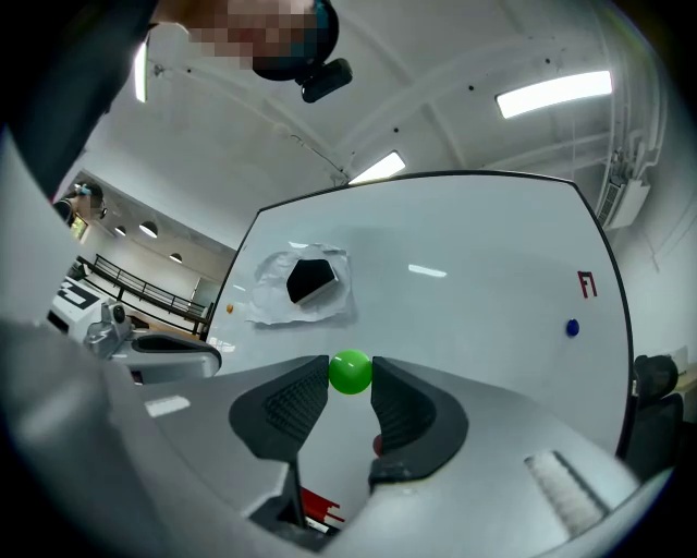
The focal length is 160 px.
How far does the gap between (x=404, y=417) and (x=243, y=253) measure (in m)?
0.71

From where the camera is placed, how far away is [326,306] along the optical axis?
0.34 metres

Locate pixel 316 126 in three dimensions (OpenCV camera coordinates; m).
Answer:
(-0.501, -2.146, 1.857)

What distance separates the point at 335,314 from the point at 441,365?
0.20 metres

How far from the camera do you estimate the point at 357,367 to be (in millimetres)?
104

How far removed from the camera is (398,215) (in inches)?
14.75

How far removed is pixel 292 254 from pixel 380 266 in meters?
0.25

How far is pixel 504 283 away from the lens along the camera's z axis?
0.745ft

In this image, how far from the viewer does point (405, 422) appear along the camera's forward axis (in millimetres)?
60

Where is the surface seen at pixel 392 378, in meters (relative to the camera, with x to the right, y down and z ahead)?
(0.022, 0.054, 0.077)

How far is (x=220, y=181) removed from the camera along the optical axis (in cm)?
208.0

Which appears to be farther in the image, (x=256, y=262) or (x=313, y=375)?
(x=256, y=262)

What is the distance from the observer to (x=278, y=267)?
434 mm

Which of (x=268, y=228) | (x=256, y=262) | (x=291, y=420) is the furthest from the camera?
(x=268, y=228)

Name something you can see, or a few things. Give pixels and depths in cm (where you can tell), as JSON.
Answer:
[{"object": "green magnet", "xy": [350, 373], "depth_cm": 10.2}, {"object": "blue magnet", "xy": [572, 327]}, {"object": "whiteboard", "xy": [468, 283], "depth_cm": 25.4}]

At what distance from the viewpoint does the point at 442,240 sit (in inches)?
12.06

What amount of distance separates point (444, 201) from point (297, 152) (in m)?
2.71

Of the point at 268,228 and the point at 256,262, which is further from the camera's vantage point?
the point at 268,228
